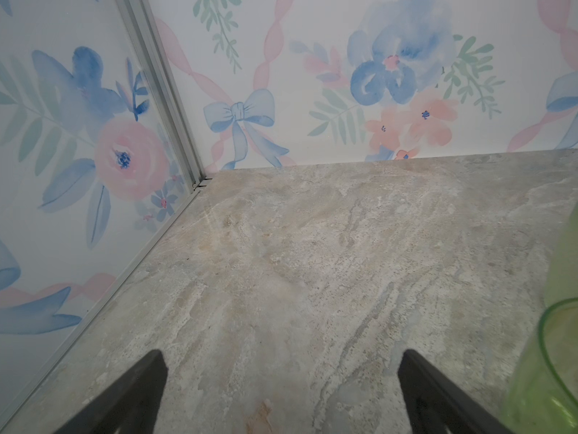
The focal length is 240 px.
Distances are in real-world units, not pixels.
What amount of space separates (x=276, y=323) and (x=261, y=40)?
406 millimetres

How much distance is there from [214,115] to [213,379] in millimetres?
433

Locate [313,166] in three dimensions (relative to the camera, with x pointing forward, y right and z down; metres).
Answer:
(0.461, 0.044, -0.088)

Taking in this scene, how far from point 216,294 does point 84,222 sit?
0.710 ft

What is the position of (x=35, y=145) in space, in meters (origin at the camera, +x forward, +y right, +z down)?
(0.267, -0.282, -0.074)

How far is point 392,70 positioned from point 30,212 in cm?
51.5

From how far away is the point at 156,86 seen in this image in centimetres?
43.3

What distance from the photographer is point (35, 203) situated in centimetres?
26.4

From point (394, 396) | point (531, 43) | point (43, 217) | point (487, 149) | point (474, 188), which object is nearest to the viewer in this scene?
point (394, 396)

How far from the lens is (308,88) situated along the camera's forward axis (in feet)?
1.410

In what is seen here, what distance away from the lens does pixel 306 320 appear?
0.705 feet

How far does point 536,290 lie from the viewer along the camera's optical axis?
208 millimetres

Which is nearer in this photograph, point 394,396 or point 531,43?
point 394,396

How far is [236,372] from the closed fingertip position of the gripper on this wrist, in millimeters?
119

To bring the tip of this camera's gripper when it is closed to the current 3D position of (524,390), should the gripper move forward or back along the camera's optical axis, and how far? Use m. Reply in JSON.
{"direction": "forward", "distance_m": 0.023}

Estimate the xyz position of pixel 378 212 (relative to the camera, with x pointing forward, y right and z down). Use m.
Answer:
(0.325, 0.118, -0.006)

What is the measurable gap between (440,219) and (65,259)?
45.8cm

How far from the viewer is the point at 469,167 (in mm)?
379

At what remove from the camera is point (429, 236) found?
277mm

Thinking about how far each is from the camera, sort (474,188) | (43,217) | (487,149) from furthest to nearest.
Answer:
(487,149) → (474,188) → (43,217)

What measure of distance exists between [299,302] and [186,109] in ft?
1.408

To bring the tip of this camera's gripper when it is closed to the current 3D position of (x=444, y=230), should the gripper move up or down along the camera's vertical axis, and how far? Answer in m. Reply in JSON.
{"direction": "up", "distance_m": 0.038}

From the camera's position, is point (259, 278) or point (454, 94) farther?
point (454, 94)

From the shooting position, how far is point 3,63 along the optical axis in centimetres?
24.3

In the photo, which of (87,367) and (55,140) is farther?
(55,140)

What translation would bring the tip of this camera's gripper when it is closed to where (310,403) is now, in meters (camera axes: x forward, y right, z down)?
(0.072, 0.017, 0.067)

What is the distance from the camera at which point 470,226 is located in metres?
0.279
